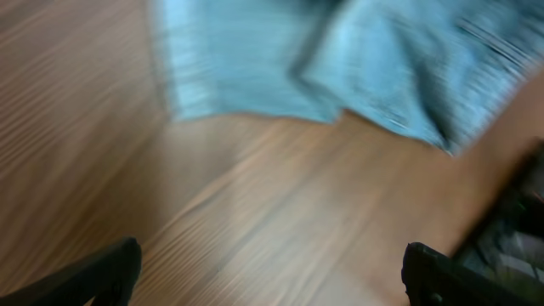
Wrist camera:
- For the next grasp on the denim, shift left or shift right? Tell me briefly.
- The denim? right.
- Would moving the gripper 20 centimetres in its pointing direction leave it still before the denim?
- yes
- In the wrist camera's image, what's the vertical gap between the denim and the gripper's pointing direction? Answer in centimeters. Tell me briefly.
- It's 1.9 centimetres up.
